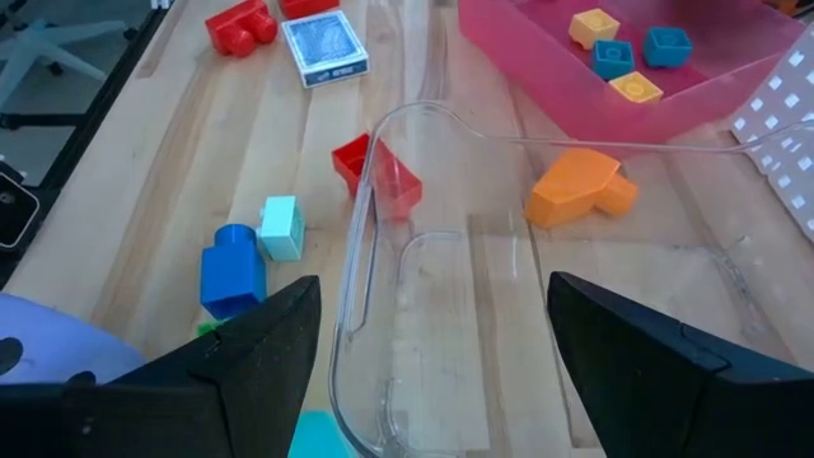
**Question:** need to line the fingers up with the orange brick near (579, 185), which way, left or right?
**Answer:** right

**Question:** Along the approach direction, how far is the orange brick near (579, 185) past the fingertips? No need to be exact.
**Answer:** 18 cm

